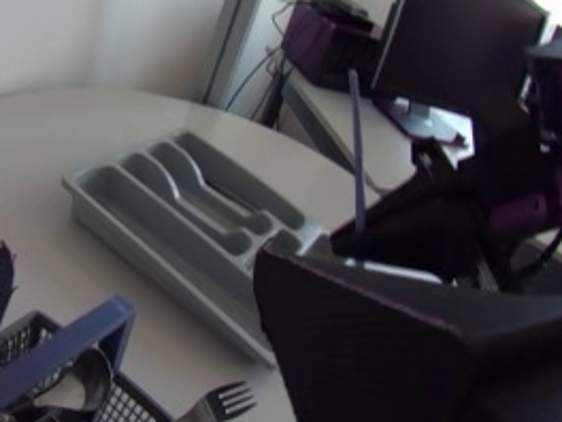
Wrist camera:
is point (x=103, y=77) nearer to camera compared to point (x=254, y=28)
Write 1 for yes and 0 for no.

1

Which is the more faraway one, point (x=90, y=90) or point (x=3, y=5)?

point (x=90, y=90)

whether point (x=222, y=371) is farther from the viewer than point (x=428, y=82)
Write 1 for yes and 0 for no.

0

What distance is point (x=235, y=344) from the camera at?

0.555m

What's the distance between point (x=90, y=90) and point (x=3, y=5)?

0.274m

